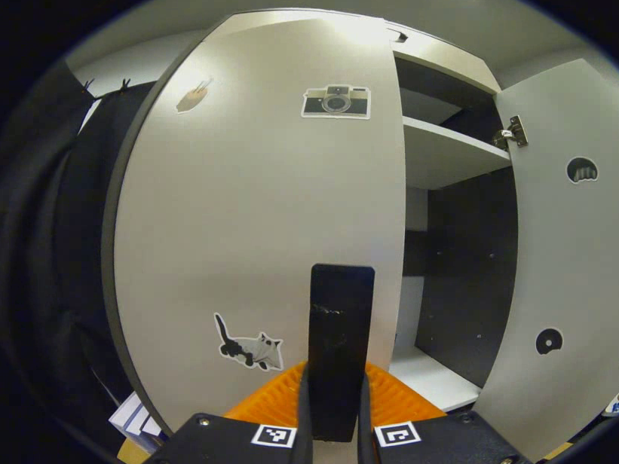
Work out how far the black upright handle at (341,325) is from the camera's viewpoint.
Looks like 4.9 in.
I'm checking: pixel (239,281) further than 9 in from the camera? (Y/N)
N
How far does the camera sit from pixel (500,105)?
Close to 10.0 in.
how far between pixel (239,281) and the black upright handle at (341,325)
Looks like 3.6 in.
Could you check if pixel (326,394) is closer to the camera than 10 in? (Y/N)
Y
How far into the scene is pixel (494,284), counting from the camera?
11.5 in, roughly.
